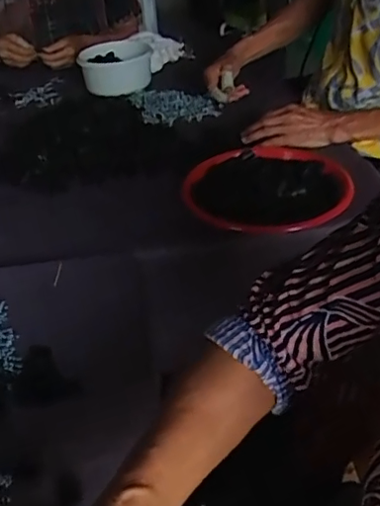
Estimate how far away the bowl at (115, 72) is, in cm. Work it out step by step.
Endpoints: (76, 60), (150, 60)
Actual size: about 16.1 cm
Size in the image = 150 - 76 = 74 px
Focal length: about 560 px
Distance = focal length * actual size / size in the image = 560 * 16.1 / 74 = 121.8 cm
